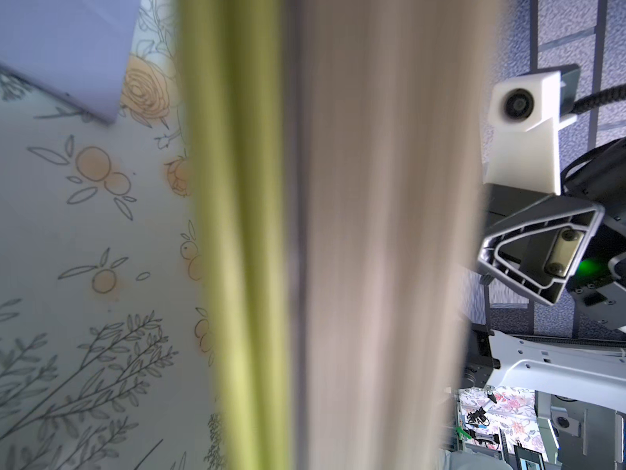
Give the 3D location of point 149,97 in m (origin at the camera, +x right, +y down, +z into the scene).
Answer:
(-0.077, -0.061, 0.120)

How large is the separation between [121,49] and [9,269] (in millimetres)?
90

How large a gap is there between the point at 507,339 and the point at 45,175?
540 mm

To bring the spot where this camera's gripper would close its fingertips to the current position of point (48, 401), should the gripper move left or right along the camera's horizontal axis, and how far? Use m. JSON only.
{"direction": "left", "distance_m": 0.080}

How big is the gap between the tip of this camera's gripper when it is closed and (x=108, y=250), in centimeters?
8.7

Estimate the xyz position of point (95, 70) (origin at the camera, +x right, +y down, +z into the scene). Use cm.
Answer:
(-8.5, -6.0, 9.8)

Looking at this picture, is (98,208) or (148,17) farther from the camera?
(148,17)

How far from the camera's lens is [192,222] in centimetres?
13.6

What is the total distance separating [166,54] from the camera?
13.0 cm

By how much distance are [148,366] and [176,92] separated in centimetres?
12.4

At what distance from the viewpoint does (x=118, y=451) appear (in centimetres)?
9.7

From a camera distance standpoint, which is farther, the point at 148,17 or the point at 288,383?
the point at 148,17

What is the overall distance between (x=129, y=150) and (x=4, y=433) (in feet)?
0.315

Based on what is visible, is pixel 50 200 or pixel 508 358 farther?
pixel 508 358

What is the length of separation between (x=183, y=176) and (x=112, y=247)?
0.048 meters

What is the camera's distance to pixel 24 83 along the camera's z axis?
81 mm

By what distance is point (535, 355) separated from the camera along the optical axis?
1.301 feet

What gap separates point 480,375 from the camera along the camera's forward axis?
1.298 ft

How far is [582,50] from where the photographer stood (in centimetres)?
47.1

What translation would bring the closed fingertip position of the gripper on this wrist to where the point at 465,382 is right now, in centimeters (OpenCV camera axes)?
(22.5, 15.0, 30.2)

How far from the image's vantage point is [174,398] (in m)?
0.119

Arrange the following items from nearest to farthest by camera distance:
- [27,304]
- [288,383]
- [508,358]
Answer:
1. [288,383]
2. [27,304]
3. [508,358]

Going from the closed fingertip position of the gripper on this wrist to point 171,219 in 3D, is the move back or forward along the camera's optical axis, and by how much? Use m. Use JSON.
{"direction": "forward", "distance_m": 0.030}

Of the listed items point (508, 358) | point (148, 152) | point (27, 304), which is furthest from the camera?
point (508, 358)

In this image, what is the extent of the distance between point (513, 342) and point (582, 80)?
445 millimetres

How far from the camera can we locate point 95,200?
97mm

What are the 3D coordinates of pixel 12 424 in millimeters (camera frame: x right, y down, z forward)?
(-89, 52, 73)
